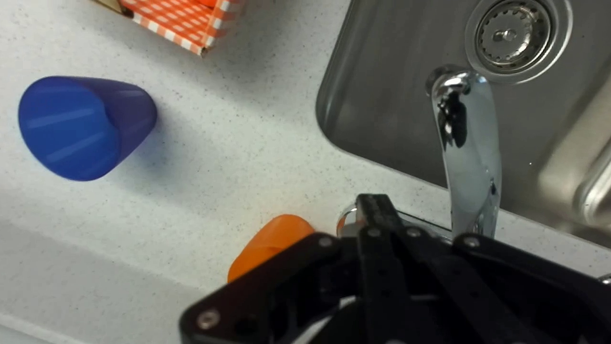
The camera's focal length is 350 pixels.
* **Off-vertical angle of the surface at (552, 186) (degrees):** 72°
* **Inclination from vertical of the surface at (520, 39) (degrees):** 87°
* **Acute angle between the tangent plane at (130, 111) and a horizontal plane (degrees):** 80°
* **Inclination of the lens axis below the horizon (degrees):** 69°
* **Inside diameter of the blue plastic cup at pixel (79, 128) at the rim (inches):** 2.8 inches
